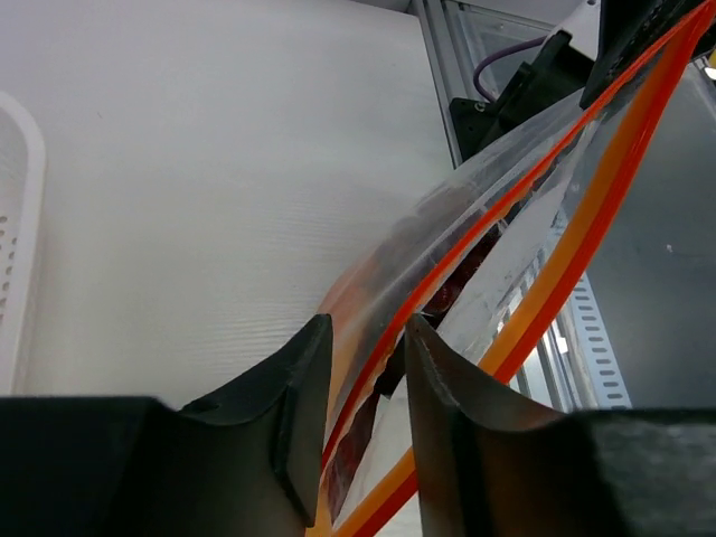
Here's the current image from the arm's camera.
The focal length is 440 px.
- Does the camera see the point at (x=257, y=332) from a shorter distance than the point at (x=172, y=105)?
- yes
- Depth of the point at (x=46, y=250) from the viewer (mm)?
- around 312mm
- Between the point at (x=575, y=35) and the point at (x=435, y=106), which is further from where the shot was taken?
- the point at (x=435, y=106)
- I wonder if the point at (x=365, y=87) is further away from the camera than the point at (x=250, y=333).
- yes
- Estimate the real-world distance between the point at (x=257, y=332) and the point at (x=365, y=87). [mm]
- around 312mm
